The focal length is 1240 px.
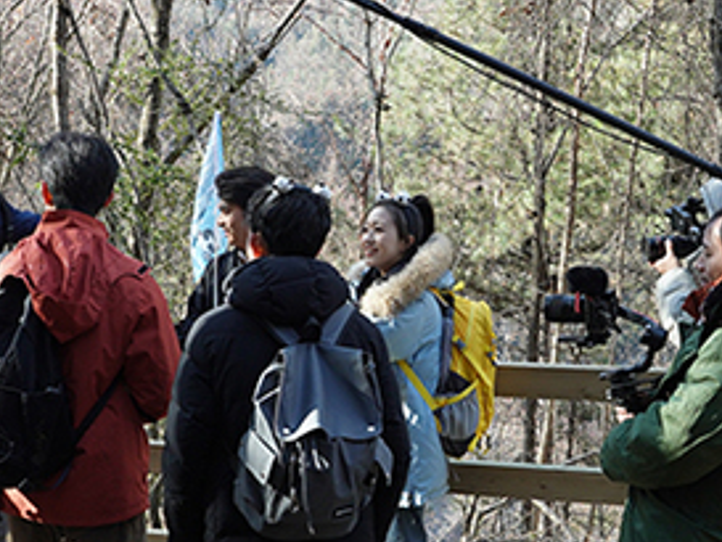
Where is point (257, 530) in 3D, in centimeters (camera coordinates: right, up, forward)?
(-23, -58, 278)

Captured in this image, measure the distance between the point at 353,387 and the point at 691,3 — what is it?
33.6ft

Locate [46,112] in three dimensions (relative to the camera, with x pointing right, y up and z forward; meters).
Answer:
(-3.37, 1.69, 13.47)

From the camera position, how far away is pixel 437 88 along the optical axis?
16.4 metres

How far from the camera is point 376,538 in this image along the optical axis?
3.02 m

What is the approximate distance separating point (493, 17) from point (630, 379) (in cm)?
1199

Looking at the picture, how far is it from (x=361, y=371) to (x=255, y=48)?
22.2 ft

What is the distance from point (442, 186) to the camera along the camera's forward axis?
16.2 metres

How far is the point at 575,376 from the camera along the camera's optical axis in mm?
4256

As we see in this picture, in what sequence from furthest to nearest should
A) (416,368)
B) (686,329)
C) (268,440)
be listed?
1. (416,368)
2. (686,329)
3. (268,440)

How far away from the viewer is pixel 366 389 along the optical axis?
286cm

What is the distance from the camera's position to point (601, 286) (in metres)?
3.44

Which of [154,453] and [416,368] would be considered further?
[154,453]

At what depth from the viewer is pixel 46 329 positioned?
3074 millimetres

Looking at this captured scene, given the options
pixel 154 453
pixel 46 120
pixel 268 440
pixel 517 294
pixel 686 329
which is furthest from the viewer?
pixel 517 294

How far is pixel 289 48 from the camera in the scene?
2306 cm

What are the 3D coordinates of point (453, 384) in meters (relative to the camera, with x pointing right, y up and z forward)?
(0.30, -0.37, 4.05)

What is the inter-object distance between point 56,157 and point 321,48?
18.6 metres

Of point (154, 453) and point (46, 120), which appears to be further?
point (46, 120)

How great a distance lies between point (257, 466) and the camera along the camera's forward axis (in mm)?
2745

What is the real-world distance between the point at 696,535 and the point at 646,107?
1120 cm

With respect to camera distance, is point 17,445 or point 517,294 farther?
point 517,294

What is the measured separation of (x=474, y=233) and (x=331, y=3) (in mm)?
3621
